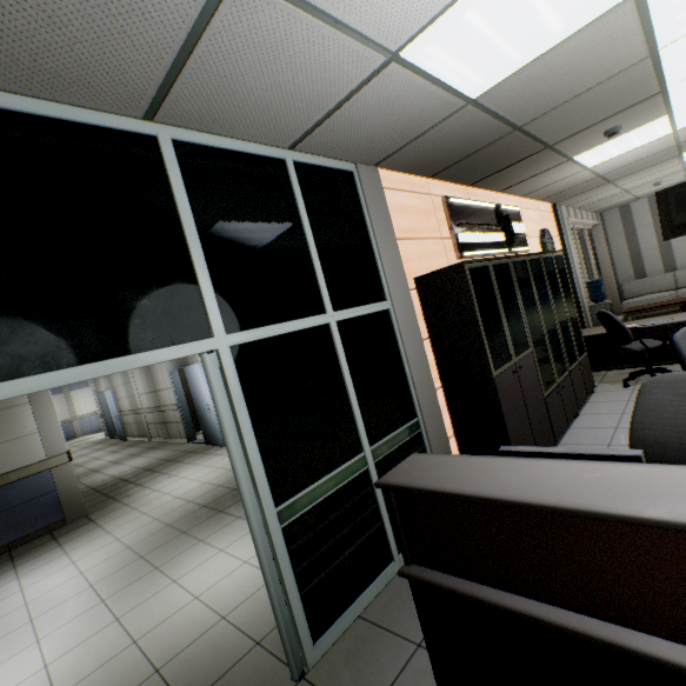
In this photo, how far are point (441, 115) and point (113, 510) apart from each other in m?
7.32

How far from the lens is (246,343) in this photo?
7.66 feet

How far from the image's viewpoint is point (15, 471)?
5.87 metres

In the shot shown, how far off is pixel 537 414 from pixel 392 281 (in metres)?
2.10

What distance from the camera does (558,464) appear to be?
1.41 meters

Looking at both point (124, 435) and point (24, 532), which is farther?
point (124, 435)

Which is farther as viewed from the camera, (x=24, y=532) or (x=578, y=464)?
(x=24, y=532)

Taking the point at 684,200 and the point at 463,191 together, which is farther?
the point at 684,200

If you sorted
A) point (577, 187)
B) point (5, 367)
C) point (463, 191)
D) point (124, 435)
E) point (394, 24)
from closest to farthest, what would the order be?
point (5, 367), point (394, 24), point (463, 191), point (577, 187), point (124, 435)

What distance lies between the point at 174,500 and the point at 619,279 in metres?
13.0

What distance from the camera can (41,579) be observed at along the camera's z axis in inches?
174

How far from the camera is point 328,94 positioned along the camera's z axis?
227cm

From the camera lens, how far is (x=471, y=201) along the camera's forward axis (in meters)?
4.84

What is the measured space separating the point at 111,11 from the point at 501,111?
110 inches

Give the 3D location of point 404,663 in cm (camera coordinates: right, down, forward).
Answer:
(35, 181, 211)

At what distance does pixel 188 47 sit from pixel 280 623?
9.83 feet

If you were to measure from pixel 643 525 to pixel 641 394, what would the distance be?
1.48 metres

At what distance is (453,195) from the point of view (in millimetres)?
4629

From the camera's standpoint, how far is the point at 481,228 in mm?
4932

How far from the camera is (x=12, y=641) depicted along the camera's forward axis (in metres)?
3.34

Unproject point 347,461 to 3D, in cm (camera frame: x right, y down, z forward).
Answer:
(4, 87, 275)

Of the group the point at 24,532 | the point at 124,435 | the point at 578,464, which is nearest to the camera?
the point at 578,464

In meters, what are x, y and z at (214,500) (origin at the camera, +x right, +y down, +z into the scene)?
(-1.87, 2.30, 5.48)
